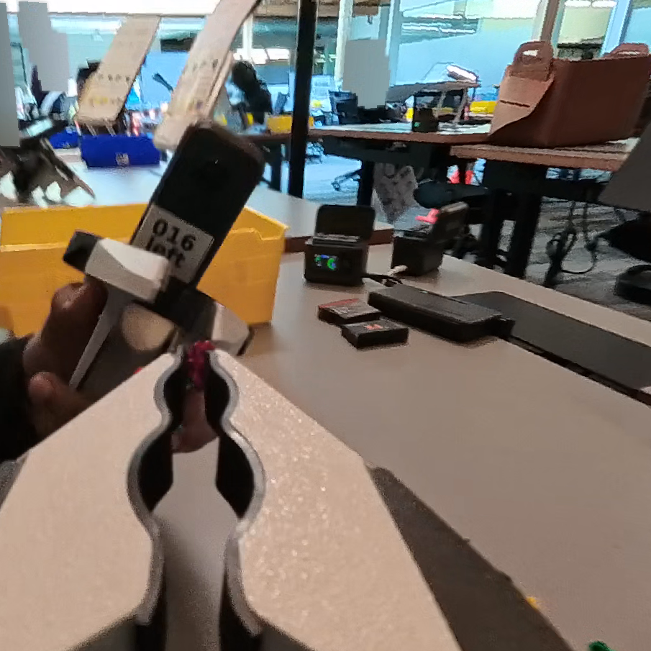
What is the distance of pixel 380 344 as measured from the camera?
23.42 inches

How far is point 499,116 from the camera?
8.107 ft

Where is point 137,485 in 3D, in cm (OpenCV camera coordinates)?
(-3.0, 2.6, 8.5)

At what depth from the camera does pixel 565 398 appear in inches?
20.15

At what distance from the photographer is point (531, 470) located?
1.327ft

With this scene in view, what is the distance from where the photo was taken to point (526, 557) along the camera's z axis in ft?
1.057

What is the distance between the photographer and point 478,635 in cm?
6.9

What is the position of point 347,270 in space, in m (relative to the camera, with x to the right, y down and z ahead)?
(0.018, -0.061, 0.772)

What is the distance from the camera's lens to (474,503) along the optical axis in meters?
0.363

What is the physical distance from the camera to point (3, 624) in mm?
58

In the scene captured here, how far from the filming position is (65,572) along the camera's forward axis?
6.6 centimetres
